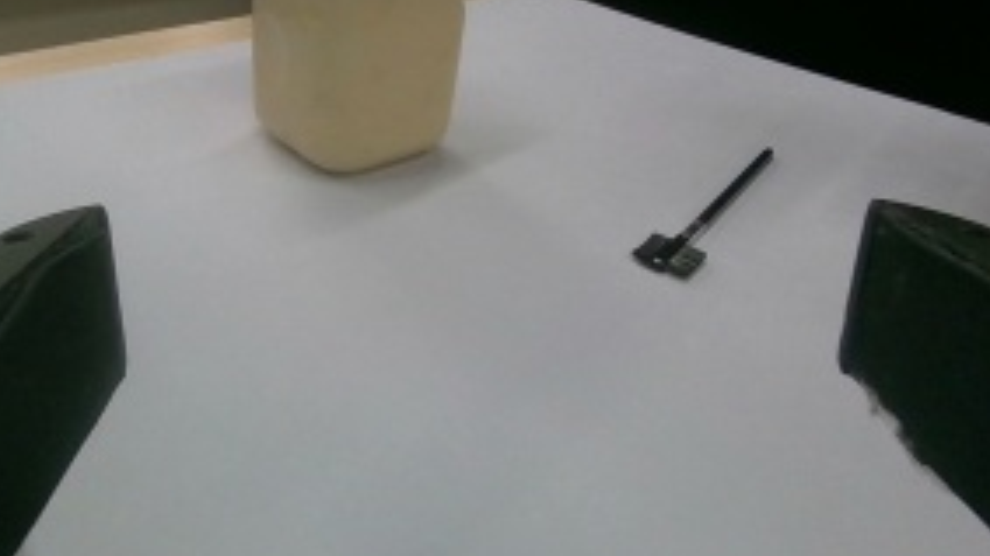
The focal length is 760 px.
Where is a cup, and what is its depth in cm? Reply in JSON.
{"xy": [358, 29], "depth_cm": 32.4}
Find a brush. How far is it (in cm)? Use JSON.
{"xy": [711, 215], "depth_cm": 36.2}
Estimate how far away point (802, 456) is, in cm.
23.7
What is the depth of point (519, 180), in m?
0.383
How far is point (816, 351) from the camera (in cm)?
28.3
